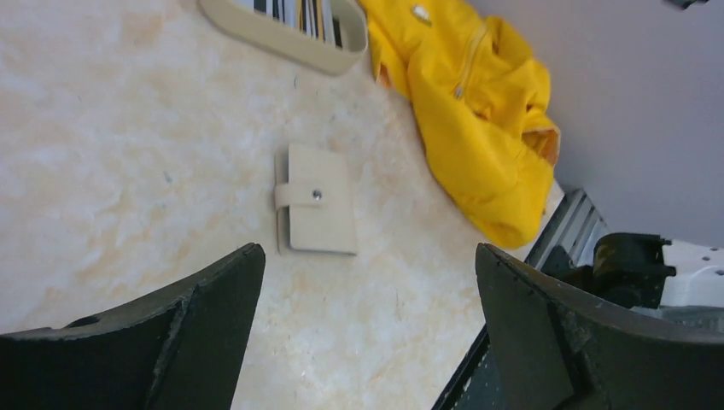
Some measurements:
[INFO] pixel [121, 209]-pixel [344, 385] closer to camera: pixel [121, 209]
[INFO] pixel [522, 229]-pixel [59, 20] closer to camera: pixel [59, 20]
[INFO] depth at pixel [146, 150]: 296 millimeters
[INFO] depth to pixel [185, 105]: 330 millimeters
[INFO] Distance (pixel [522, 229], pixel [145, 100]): 428 millimeters
